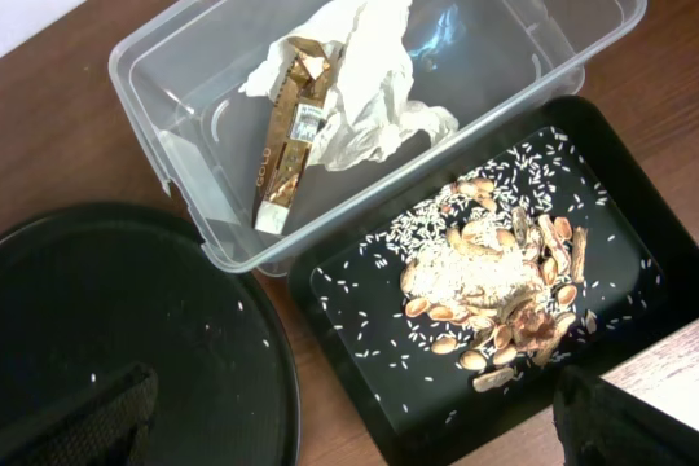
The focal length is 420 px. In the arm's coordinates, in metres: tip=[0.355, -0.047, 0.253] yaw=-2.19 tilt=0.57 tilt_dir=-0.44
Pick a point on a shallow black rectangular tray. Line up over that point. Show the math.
Shallow black rectangular tray: pixel (668, 259)
Going straight down, the gripper lands at: (389, 314)
Gap right in the image ≈ 0.214 m
Gap up in the image ≈ 0.044 m
Image right, in the arm's axes = (cos(yaw), sin(yaw)) = (cos(-2.19), sin(-2.19)) = (-0.580, -0.814)
Image up, in the arm's axes = (-sin(yaw), cos(yaw)) = (0.814, -0.580)
Move = gap right × image right + gap up × image up = 0.214 × (-0.580, -0.814) + 0.044 × (0.814, -0.580) = (-0.088, -0.200) m
Target = tip + move = (0.355, -0.047) + (-0.088, -0.200) = (0.267, -0.247) m
Length of the move = √((-0.088)² + (-0.200)²) = 0.219 m
Lined up before moving (within 0.02 m)? 0.219 ≥ 0.02, so no
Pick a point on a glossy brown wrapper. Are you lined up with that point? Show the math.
Glossy brown wrapper: pixel (288, 143)
Going straight down, the gripper lands at: (389, 314)
Gap right in the image ≈ -0.081 m
Gap up in the image ≈ 0.138 m
Image right, in the arm's axes = (cos(yaw), sin(yaw)) = (cos(-2.19), sin(-2.19)) = (-0.580, -0.814)
Image up, in the arm's axes = (-sin(yaw), cos(yaw)) = (0.814, -0.580)
Move = gap right × image right + gap up × image up = -0.081 × (-0.580, -0.814) + 0.138 × (0.814, -0.580) = (0.159, -0.014) m
Target = tip + move = (0.355, -0.047) + (0.159, -0.014) = (0.514, -0.061) m
Length of the move = √(0.159² + (-0.014)²) = 0.160 m
Lined up (within 0.02 m)? 0.160 ≥ 0.02, so no
